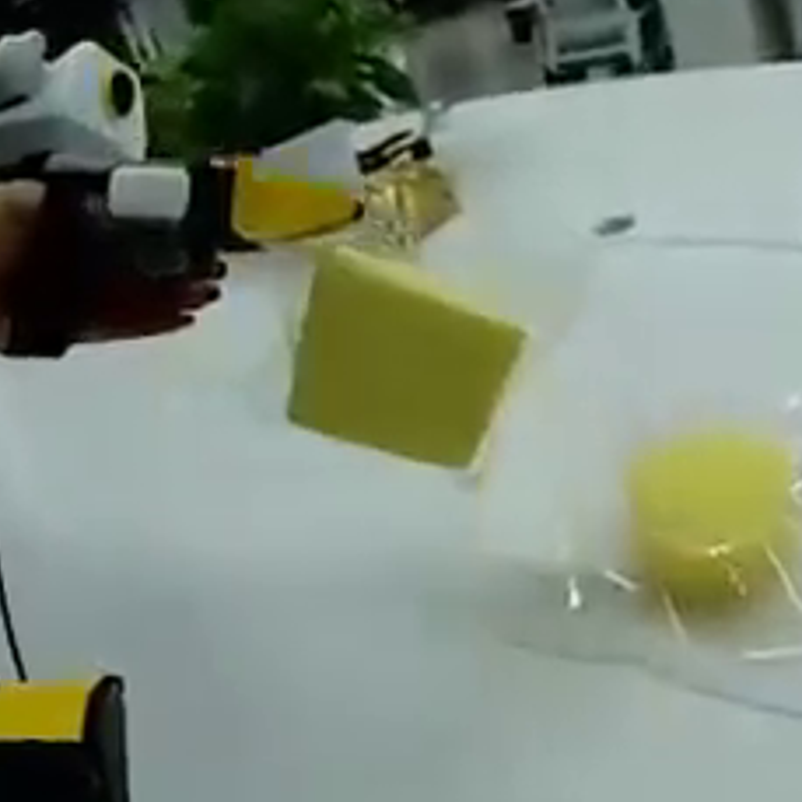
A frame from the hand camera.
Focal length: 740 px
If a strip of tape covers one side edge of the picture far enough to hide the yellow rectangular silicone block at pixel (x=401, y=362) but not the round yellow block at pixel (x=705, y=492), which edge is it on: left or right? left
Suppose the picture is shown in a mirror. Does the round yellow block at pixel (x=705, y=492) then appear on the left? yes
